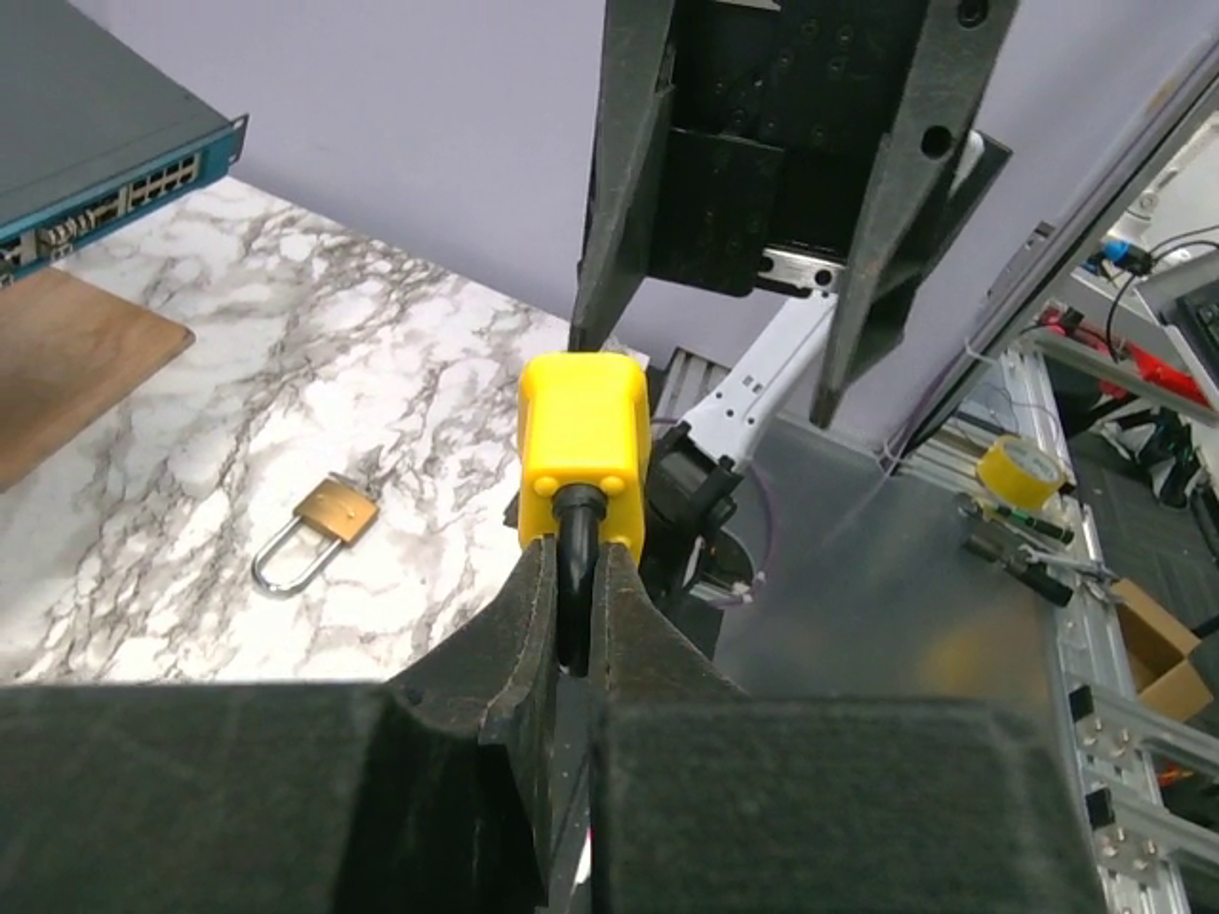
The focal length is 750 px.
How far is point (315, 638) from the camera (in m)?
0.58
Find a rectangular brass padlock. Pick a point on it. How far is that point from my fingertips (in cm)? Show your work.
Where the fingertips would meet: pixel (582, 560), depth: about 14.9 cm
Rectangular brass padlock: pixel (336, 509), depth: about 64.4 cm
Forward = object depth - fingertip depth = 64.4 - 14.9 = 49.5 cm
Right of the fingertips: about -23.4 cm
Down from the fingertips: about 1.9 cm
Straight-line distance = sqrt(forward^2 + right^2 + down^2) = sqrt(49.5^2 + (-23.4)^2 + 1.9^2) = 54.8 cm
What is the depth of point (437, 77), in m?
0.80
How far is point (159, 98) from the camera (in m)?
0.49
